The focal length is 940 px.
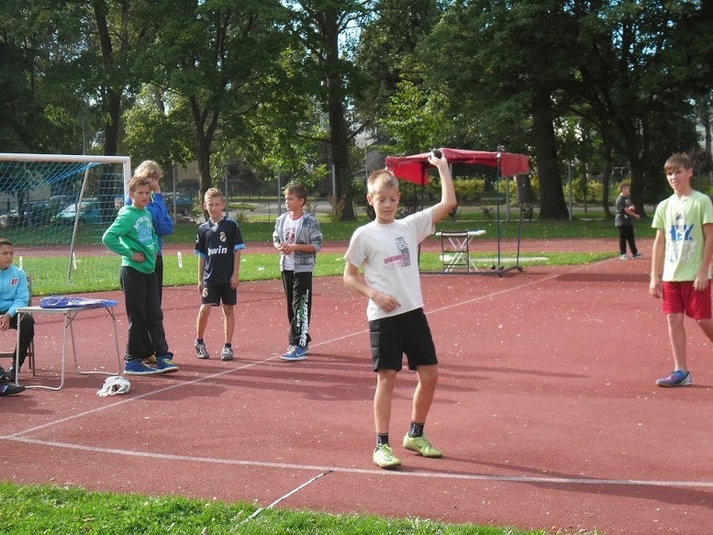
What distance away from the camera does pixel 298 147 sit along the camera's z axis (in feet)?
163

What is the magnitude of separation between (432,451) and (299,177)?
49.2 metres

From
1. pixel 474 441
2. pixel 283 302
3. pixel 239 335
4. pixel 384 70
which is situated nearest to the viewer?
pixel 474 441

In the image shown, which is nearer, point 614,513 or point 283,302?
point 614,513

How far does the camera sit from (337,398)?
315 inches

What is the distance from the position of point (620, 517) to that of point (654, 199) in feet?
129

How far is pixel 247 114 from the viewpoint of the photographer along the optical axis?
148 feet

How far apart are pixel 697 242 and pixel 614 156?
45.8m

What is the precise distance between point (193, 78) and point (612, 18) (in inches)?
666

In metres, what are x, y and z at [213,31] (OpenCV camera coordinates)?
(-6.33, -10.46, 41.69)

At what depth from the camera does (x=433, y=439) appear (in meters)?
6.59

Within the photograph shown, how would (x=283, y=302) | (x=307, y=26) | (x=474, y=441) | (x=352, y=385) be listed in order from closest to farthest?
(x=474, y=441) → (x=352, y=385) → (x=283, y=302) → (x=307, y=26)

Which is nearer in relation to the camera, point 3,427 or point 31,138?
point 3,427

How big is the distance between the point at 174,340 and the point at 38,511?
6523 millimetres

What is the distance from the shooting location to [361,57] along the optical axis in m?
52.9

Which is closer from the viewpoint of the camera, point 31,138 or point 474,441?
point 474,441

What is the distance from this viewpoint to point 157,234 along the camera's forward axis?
32.0ft

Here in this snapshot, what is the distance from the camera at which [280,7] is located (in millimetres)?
40188

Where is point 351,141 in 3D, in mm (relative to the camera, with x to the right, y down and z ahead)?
(-339, -7878, 58625)

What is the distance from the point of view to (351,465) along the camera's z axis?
19.4 feet

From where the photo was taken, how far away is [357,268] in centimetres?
614

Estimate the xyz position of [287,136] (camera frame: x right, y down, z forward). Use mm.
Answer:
(-3375, -6382, 45969)

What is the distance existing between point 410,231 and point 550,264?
15390 millimetres
